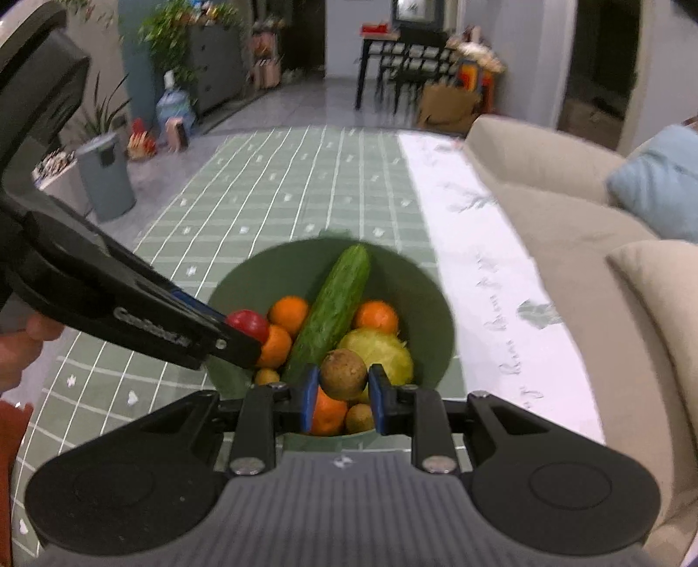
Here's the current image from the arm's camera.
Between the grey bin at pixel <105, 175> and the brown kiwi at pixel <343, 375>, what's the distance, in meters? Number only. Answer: 1.606
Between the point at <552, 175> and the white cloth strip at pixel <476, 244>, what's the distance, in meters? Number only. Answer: 0.452
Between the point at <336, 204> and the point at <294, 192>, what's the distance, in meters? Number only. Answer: 0.083
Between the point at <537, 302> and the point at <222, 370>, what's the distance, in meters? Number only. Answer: 0.365
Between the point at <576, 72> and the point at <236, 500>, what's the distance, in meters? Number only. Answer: 4.572
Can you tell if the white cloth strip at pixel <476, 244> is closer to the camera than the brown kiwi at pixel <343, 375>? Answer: no
